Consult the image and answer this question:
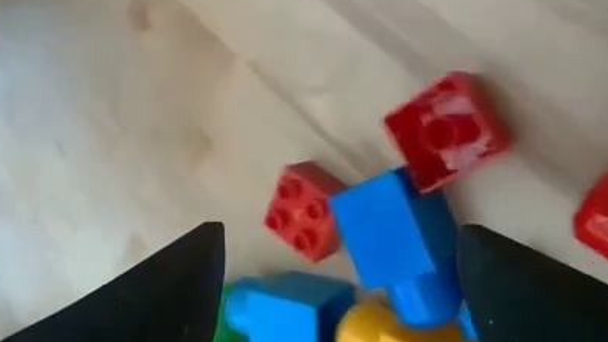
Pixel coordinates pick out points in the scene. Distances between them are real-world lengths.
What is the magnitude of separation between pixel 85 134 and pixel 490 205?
0.273m

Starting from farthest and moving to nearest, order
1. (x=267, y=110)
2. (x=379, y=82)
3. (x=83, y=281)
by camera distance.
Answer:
(x=83, y=281)
(x=267, y=110)
(x=379, y=82)

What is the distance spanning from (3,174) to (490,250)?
0.440m

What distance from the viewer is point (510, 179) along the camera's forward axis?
0.189 metres

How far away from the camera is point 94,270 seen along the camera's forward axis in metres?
0.361

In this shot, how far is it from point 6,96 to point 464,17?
37.1 centimetres

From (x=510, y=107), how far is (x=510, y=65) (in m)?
0.015

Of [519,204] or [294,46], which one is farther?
[294,46]

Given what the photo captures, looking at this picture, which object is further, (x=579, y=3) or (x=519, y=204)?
(x=519, y=204)

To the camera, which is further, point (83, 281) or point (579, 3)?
point (83, 281)

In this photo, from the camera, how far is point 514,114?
0.606ft

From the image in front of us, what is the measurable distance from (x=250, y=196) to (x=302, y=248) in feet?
0.181

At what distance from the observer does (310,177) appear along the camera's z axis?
222 mm

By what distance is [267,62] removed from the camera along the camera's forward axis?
0.810 feet

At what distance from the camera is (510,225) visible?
0.627 ft

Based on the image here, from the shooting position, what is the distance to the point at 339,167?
23.1 cm

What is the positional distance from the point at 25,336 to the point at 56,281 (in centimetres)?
37.7

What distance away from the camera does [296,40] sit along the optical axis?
0.771 ft

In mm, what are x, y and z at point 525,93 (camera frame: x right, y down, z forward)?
(81, -29, 182)

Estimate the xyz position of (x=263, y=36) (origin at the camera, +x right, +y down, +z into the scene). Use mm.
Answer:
(-20, -67, 245)

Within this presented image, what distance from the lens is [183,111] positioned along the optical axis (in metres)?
0.286

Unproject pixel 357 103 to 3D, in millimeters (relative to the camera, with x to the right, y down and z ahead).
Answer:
(24, -30, 221)

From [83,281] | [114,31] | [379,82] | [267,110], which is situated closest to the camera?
[379,82]
